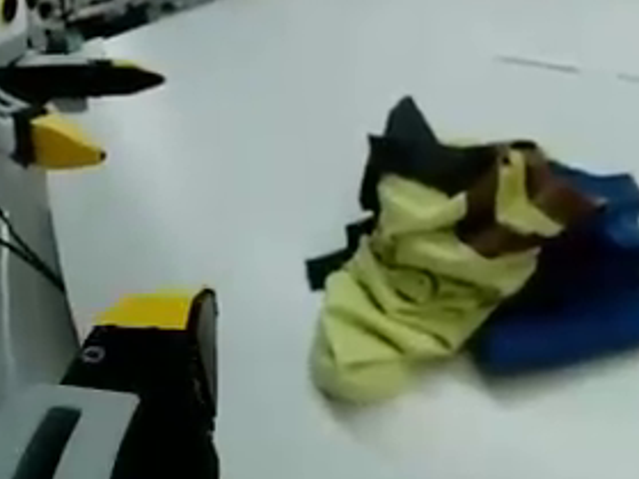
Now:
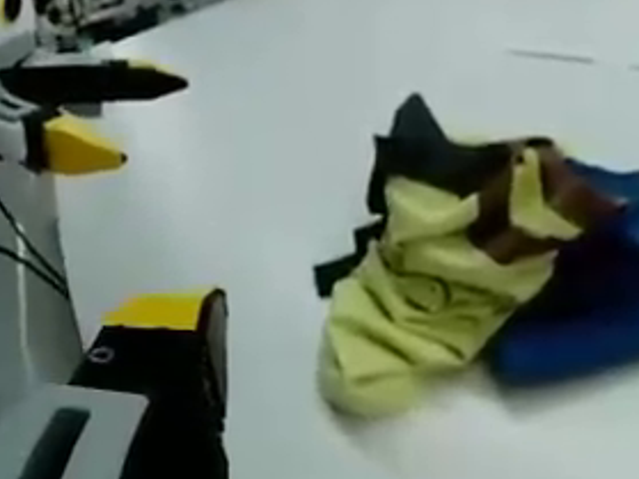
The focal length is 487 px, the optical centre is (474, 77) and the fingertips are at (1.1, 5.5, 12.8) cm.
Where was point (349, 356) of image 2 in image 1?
[342, 344]
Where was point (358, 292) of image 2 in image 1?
[350, 284]
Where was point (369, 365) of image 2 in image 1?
[361, 353]
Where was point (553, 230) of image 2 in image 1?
[536, 227]
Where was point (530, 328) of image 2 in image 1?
[513, 321]
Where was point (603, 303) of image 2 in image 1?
[583, 298]
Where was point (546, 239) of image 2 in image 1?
[529, 236]
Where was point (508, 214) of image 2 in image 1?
[494, 212]
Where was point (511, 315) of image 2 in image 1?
[496, 307]
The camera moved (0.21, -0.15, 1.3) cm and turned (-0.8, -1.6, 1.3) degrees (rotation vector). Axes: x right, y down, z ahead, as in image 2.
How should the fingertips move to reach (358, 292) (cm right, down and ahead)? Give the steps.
Match in image 1: (350, 284)
Lens distortion: significant, but it mostly cancels in the depth
With the camera's turn undone = (350, 284) rotated by (0.8, 1.6, -1.3) degrees = (370, 277)
Parallax in y = 277 − 292 = -15 px
Pixels from centre = 277 − 77 = 200 px
Depth = (focal length × move down − pixels from centre × move ahead) ÷ parallax = (487 × (-0.15) − 200 × 1.3) ÷ (-15) = (-73.05 − 260) ÷ (-15) = -333.05 ÷ (-15) = 22.2 cm
Right of the camera ≈ -5.8 cm
Down from the camera ≈ 10.7 cm
Offset = (right, down, depth) − fingertips = (-5.8, 10.7, 22.2) − (1.1, 5.5, 12.8) = (-6.9, 5.2, 9.4) cm
Between the fingers? no
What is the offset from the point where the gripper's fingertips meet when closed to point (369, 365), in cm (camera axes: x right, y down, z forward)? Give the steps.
Match in image 1: (361, 353)
Lens distortion: too large to triangulate
Depth ≈ 19.1 cm
Right of the camera ≈ -4.8 cm
Down from the camera ≈ 13.2 cm
Offset = (right, down, depth) − fingertips = (-4.8, 13.2, 19.1) − (1.1, 5.5, 12.8) = (-5.9, 7.7, 6.3) cm
Between the fingers? no
